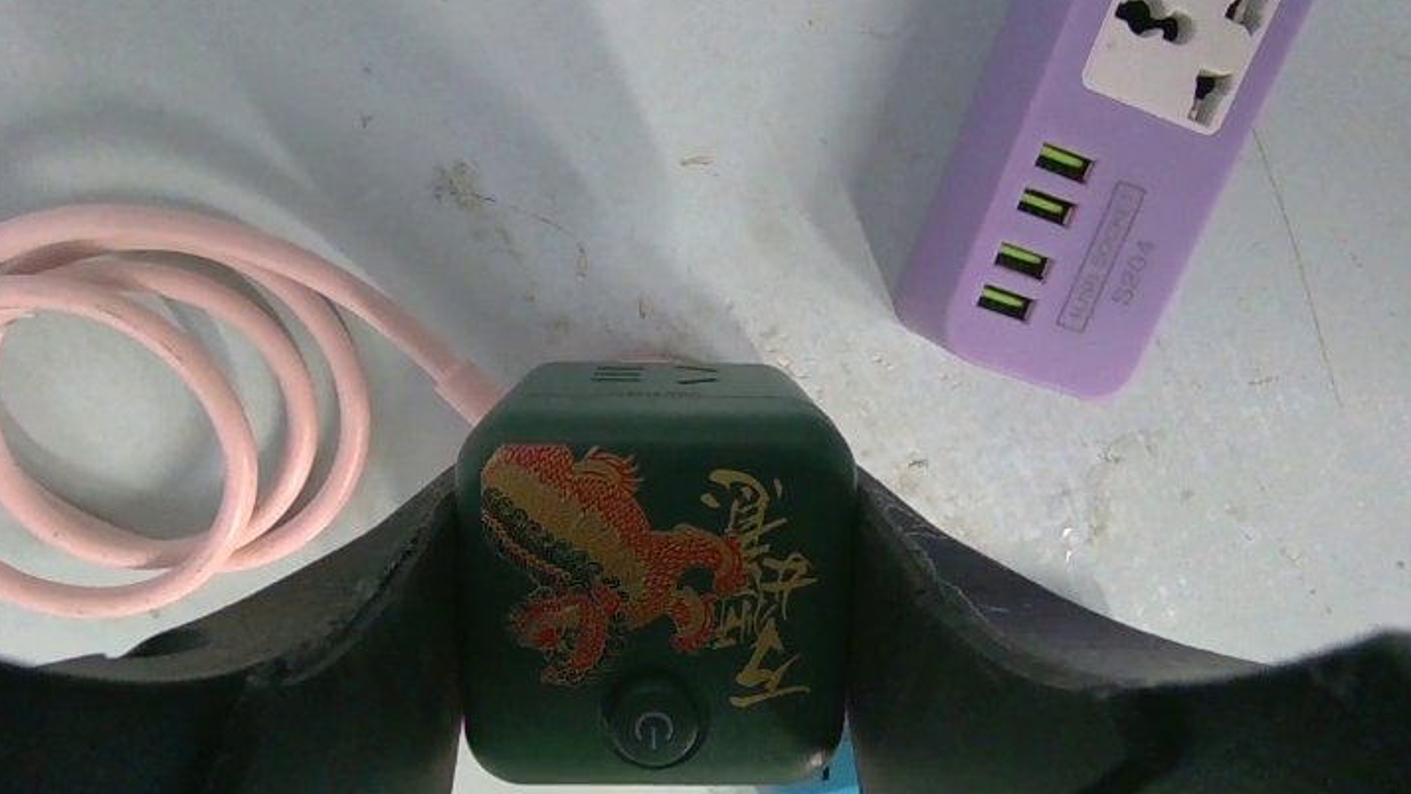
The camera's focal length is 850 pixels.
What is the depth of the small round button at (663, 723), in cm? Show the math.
Actual size ≈ 1.2 cm
Edges: (608, 723), (699, 723)
Apparent size = 699 - 608 = 91 px
Distance = focal length × actual size / apparent size = 850 × 1.2 / 91 = 11.2 cm
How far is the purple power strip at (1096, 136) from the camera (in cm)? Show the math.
Actual size ≈ 5.5 cm
Edges: (982, 83), (1217, 193)
Apparent size = √((1217 - 982)² + (193 - 83)²) = 259 px
Distance = focal length × actual size / apparent size = 850 × 5.5 / 259 = 18.1 cm
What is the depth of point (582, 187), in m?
0.200
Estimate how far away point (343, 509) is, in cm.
21.8
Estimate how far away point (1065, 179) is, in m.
0.178
